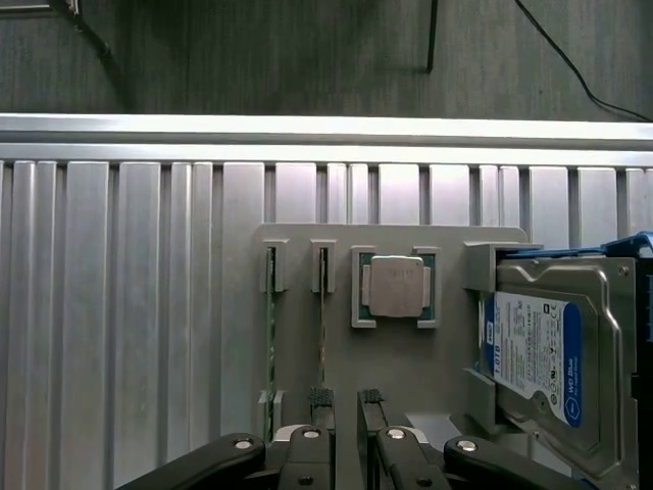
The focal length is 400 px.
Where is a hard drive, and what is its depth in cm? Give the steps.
Position in the image: (558, 346)
Edges: (558, 258), (559, 456)
Size in pixels = √((559 - 558)² + (456 - 258)²) = 198 px
Actual size ≈ 9.9 cm
Depth = focal length · actual size / size in pixels = 400 · 9.9 / 198 = 20.0 cm
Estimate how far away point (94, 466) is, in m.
0.296
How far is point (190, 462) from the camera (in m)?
0.091
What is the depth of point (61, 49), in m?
1.142
